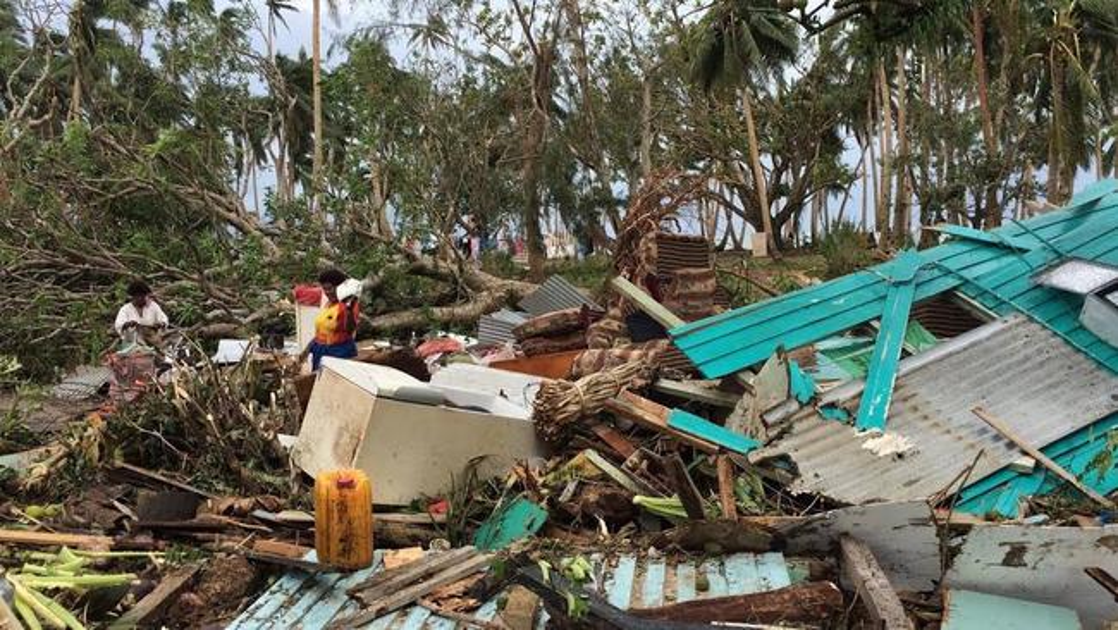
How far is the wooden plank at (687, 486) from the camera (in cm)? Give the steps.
Edges: (669, 453), (700, 519)
Actual span ≈ 33.1 cm
Span in the image = √((700 − 669)² + (519 − 453)²) = 73 px
Focal length ≈ 900 px
Depth = focal length × actual span ÷ span in the image = 900 × 33.1 ÷ 73 = 408.1 cm
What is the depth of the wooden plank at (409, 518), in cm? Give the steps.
Edges: (373, 517), (446, 519)
Actual span ≈ 40.6 cm
Span in the image = √((446 − 373)² + (519 − 517)²) = 73 px
Depth = focal length × actual span ÷ span in the image = 900 × 40.6 ÷ 73 = 500.5 cm
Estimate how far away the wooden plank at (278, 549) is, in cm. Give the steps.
Edges: (252, 543), (310, 552)
Actual span ≈ 28.8 cm
Span in the image = √((310 − 252)² + (552 − 543)²) = 59 px
Depth = focal length × actual span ÷ span in the image = 900 × 28.8 ÷ 59 = 439.3 cm
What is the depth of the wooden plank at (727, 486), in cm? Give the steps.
Edges: (723, 453), (729, 519)
Actual span ≈ 32.6 cm
Span in the image = √((729 − 723)² + (519 − 453)²) = 66 px
Depth = focal length × actual span ÷ span in the image = 900 × 32.6 ÷ 66 = 444.5 cm
